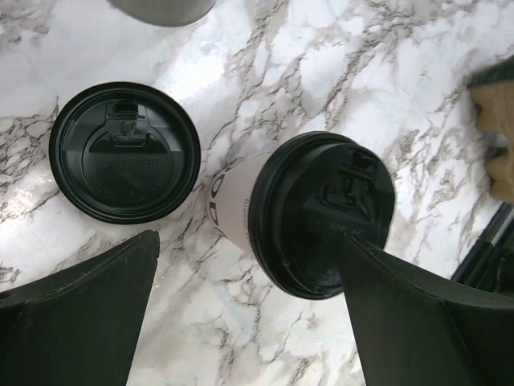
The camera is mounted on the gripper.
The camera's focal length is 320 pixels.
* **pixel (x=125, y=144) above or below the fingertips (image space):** above
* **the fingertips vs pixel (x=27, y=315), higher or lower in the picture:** higher
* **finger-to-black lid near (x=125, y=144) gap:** 11.8 cm
